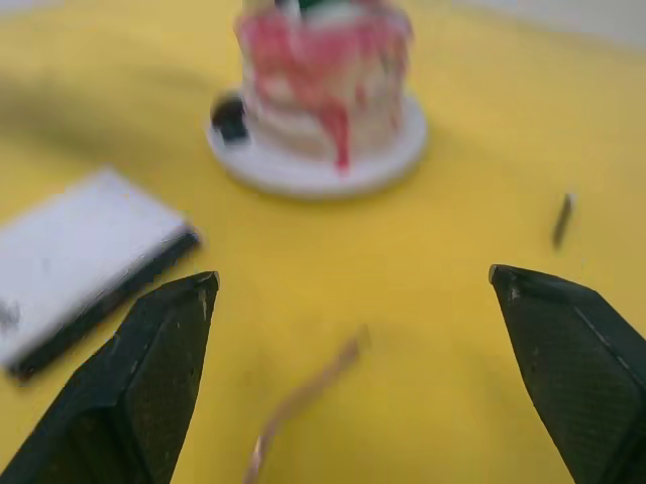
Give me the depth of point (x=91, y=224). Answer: 16.9 cm
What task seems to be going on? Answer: The open gripper seems to be reaching towards the thin brownish strip, perhaps to pick it up.
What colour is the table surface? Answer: Yellow.
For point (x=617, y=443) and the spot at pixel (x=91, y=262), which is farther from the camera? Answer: The spot at pixel (x=91, y=262)
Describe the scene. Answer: A blurry view from a gripper shows a yellow surface with a few objects on it. A cake-like item with pink drips sits on a white round base at the back, and a white block with a dark side lies on the left. A thin brownish strip lies near the front, and a small dark stick-like object is on the right.
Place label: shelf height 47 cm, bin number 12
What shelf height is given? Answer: The shelf height given is 47 cm.
